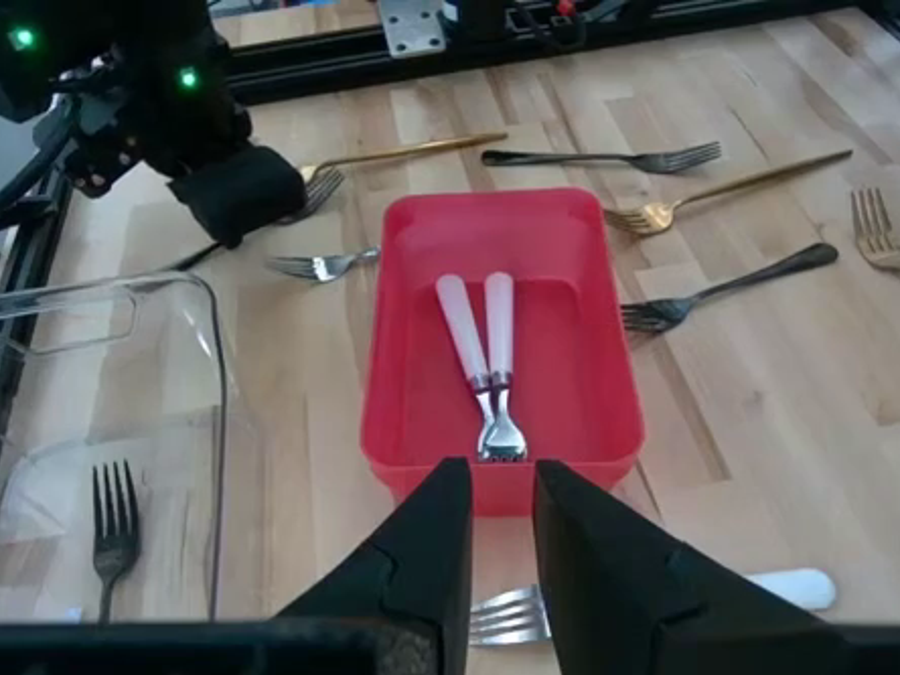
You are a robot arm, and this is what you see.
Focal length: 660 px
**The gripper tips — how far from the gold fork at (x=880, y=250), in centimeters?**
approx. 43.2 centimeters

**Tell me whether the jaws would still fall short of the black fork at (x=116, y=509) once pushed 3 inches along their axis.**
yes

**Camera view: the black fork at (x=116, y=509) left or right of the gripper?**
left

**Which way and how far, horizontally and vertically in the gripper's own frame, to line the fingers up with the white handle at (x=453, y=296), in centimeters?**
0.5 centimeters left, 4.3 centimeters down

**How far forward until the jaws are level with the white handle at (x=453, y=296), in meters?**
approx. 0.312 meters

